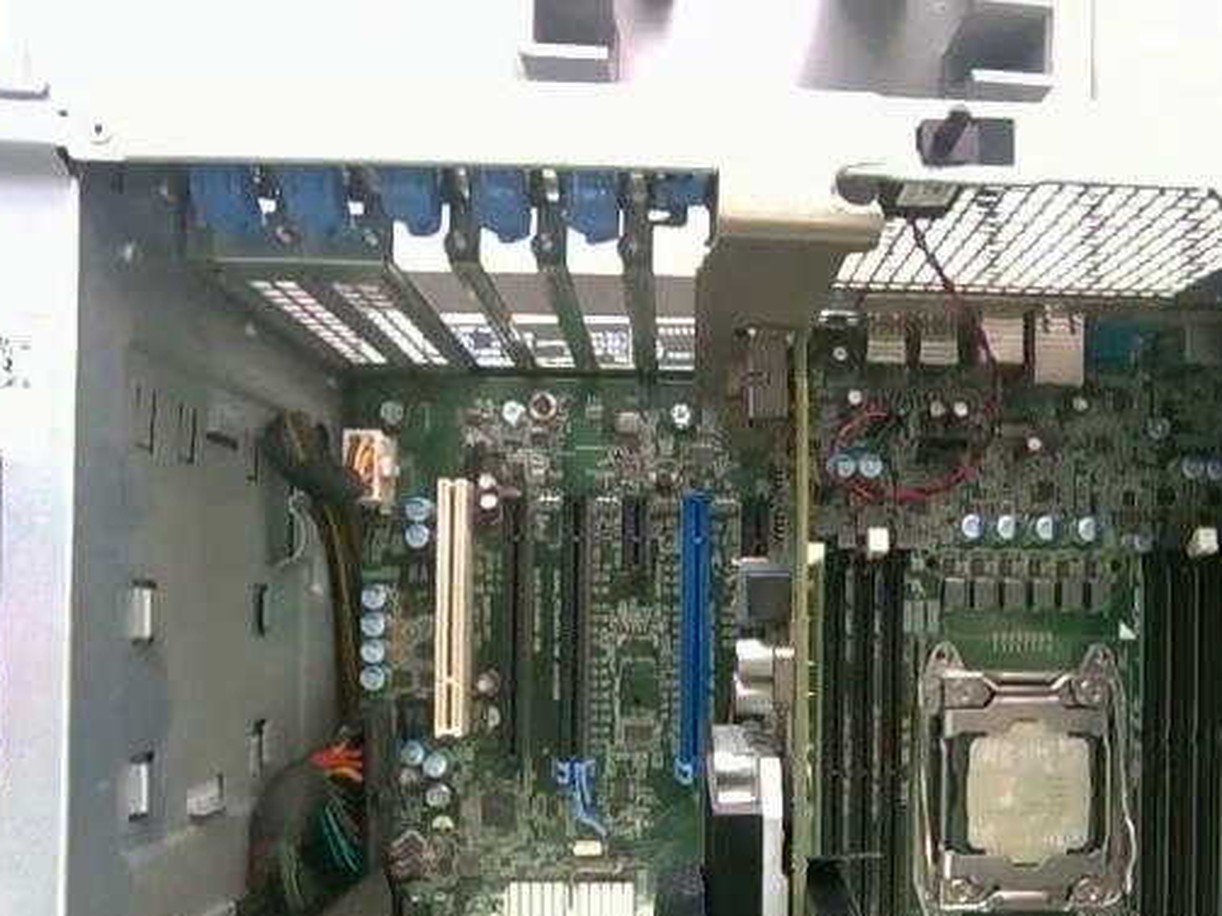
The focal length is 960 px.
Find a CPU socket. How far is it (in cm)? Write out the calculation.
Position in the image: (1021, 751)
Edges: (1025, 674), (1025, 909)
Apparent span = 909 - 674 = 235 px
Actual span: about 8.2 cm
Distance = focal length * actual span / apparent span = 960 * 8.2 / 235 = 33.5 cm
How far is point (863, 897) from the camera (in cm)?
33.1
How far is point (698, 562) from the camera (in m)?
0.329
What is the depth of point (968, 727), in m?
0.330
